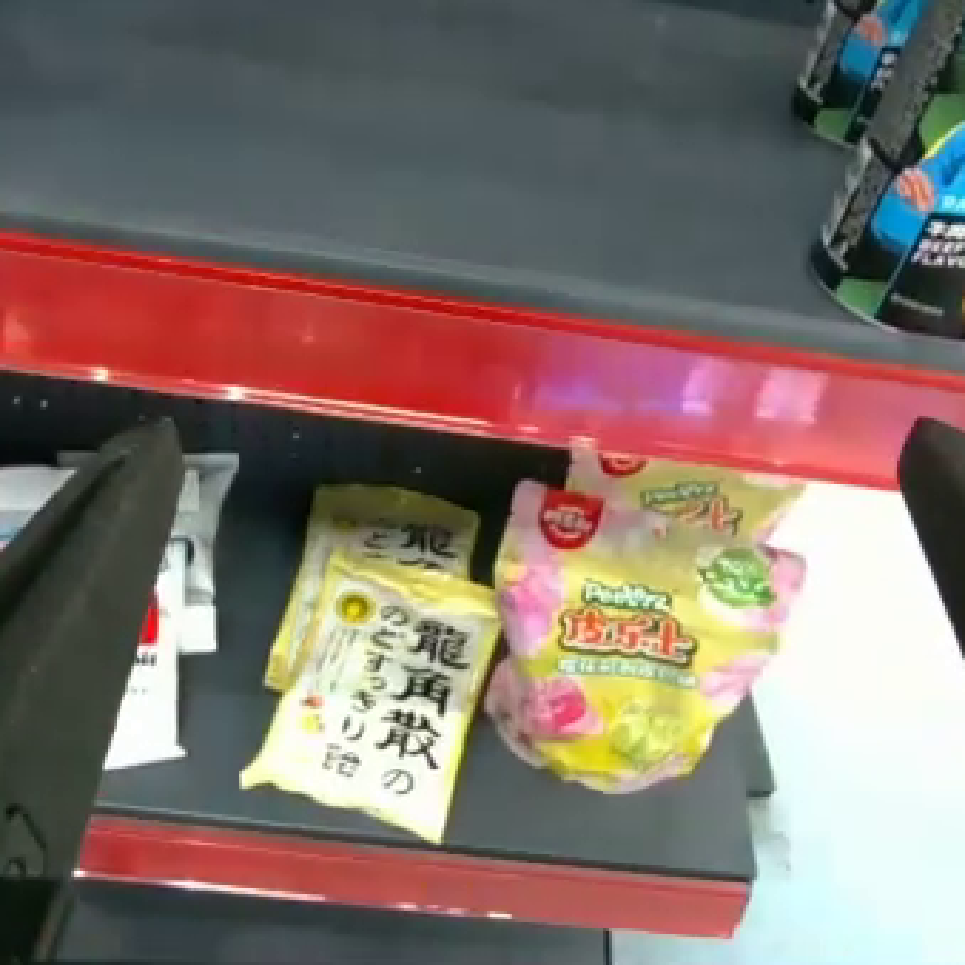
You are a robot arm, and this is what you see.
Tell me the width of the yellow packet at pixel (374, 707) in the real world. 12.0 centimeters
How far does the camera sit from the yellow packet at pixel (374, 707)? 63.1 centimeters
